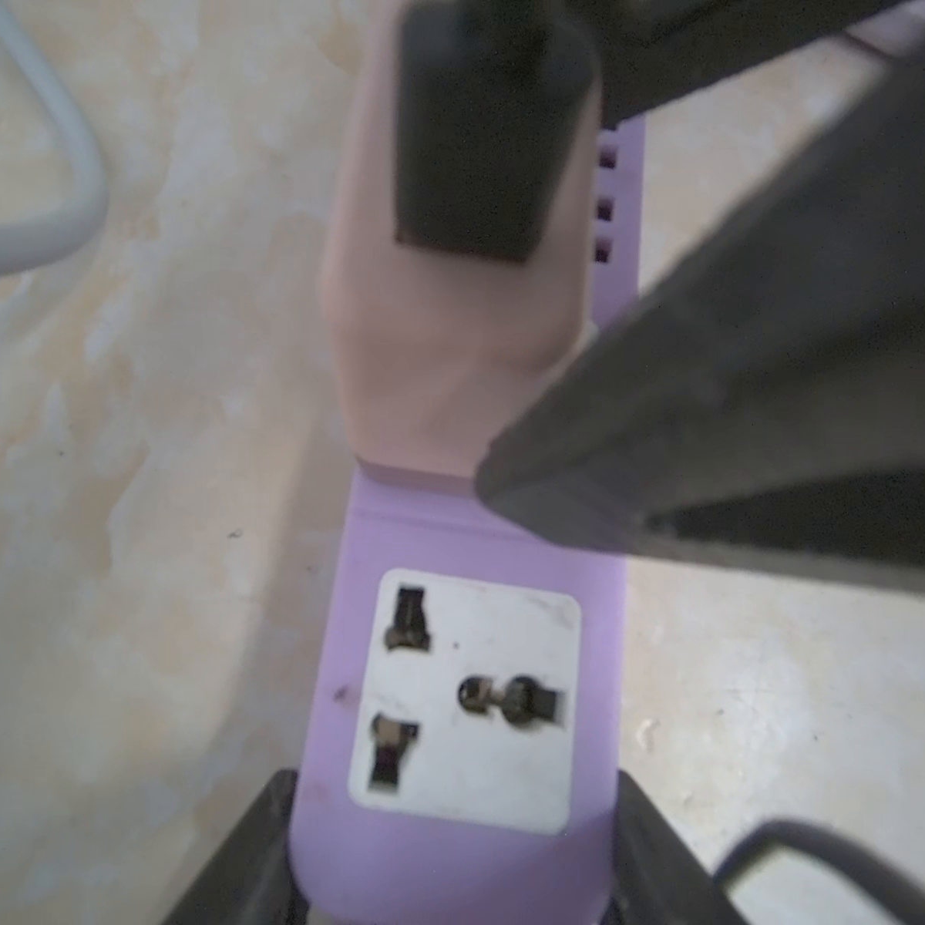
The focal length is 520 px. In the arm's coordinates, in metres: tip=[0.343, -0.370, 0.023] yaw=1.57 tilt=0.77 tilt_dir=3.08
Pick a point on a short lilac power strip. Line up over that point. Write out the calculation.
Short lilac power strip: pixel (388, 869)
Spot straight below the gripper: (425, 766)
Offset right in the image: about -0.006 m
Offset up in the image: about -0.007 m
Image right, in the arm's axes = (cos(yaw), sin(yaw)) = (cos(1.57), sin(1.57)) = (0.001, 1.000)
Image up, in the arm's axes = (-sin(yaw), cos(yaw)) = (-1.000, 0.001)
Move = offset right * image right + offset up * image up = -0.006 * (0.001, 1.000) + (-0.007) * (-1.000, 0.001) = (0.007, -0.006) m
New position = tip + move = (0.343, -0.370) + (0.007, -0.006) = (0.350, -0.376) m
Distance to move = sqrt(0.007^2 + (-0.006)^2) = 0.009 m
Already lined up (within 0.02 m)? 0.009 < 0.02, so yes
